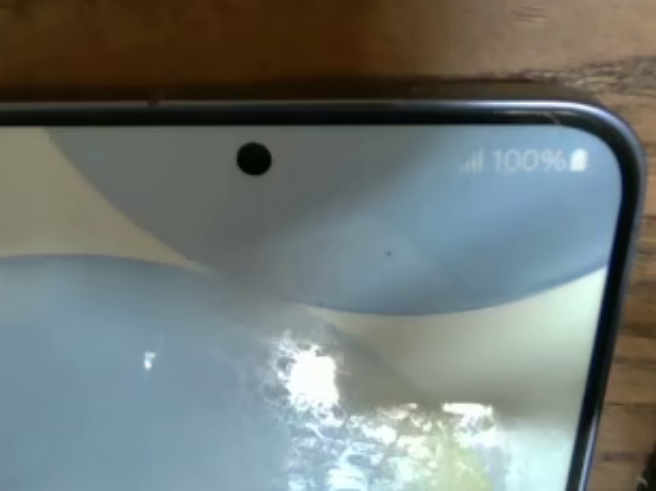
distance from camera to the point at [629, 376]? 88 millimetres
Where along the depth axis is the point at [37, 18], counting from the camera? 70 millimetres
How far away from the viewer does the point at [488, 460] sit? 88 millimetres
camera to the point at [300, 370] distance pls 82 millimetres
